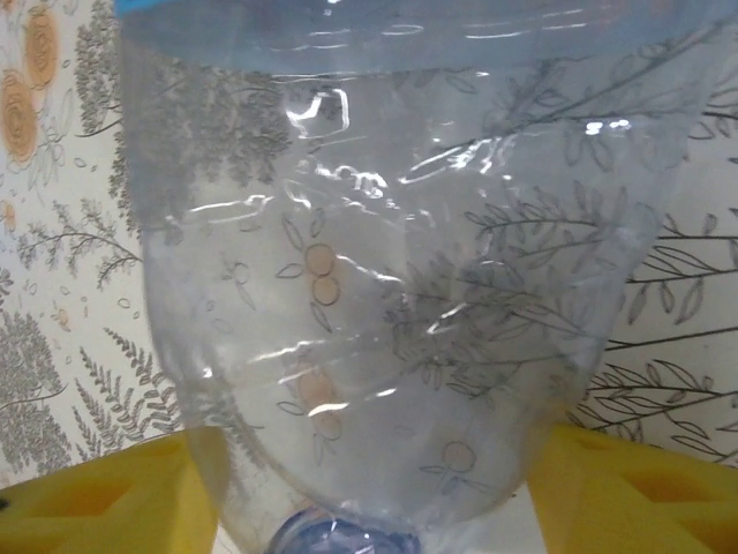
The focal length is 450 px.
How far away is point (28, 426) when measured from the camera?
263 millimetres

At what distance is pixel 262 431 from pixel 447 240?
0.089 meters

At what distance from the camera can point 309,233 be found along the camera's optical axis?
11.8 centimetres

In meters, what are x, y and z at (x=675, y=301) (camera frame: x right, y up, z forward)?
(0.051, -0.004, 0.076)

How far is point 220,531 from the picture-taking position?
0.538 feet

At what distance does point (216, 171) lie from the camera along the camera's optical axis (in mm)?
135

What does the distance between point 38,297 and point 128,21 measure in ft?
0.492

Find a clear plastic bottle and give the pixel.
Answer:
(392, 289)

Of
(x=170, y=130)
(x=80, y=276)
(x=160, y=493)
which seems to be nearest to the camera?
(x=160, y=493)

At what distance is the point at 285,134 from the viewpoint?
0.385 ft

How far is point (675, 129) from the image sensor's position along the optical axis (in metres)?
0.072

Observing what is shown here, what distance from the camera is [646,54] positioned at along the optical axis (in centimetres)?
7.3

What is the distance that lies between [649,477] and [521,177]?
0.182 feet

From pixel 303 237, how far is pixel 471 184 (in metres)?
0.048

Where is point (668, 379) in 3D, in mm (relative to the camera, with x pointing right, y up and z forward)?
(52, -18, 78)

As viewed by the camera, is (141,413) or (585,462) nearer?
(585,462)

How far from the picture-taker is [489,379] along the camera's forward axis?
97mm

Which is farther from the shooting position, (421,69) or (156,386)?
(156,386)
